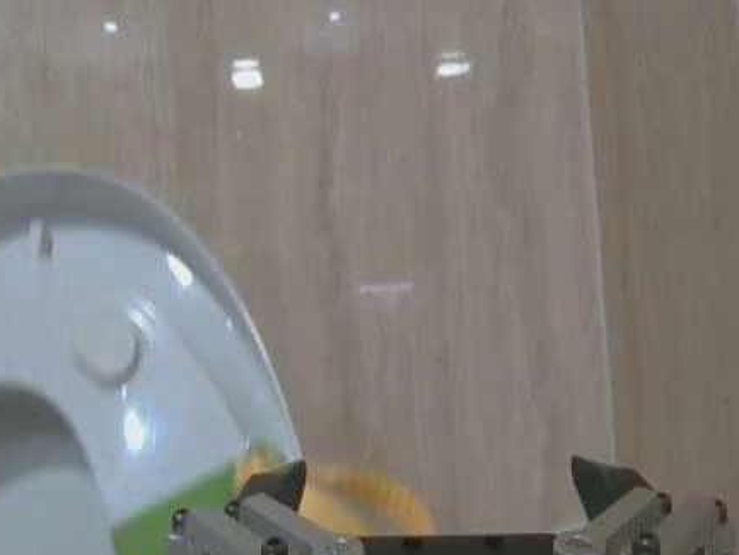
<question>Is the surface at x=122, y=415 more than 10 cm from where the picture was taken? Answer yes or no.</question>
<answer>Yes.</answer>
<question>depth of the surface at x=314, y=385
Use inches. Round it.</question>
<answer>24 in.</answer>
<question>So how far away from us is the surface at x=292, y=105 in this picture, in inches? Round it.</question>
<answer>24 in.</answer>
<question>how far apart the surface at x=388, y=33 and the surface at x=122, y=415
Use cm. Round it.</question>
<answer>44 cm.</answer>
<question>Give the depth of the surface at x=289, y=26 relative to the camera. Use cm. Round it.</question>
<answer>62 cm.</answer>
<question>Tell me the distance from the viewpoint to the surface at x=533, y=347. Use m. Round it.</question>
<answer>0.61 m.</answer>
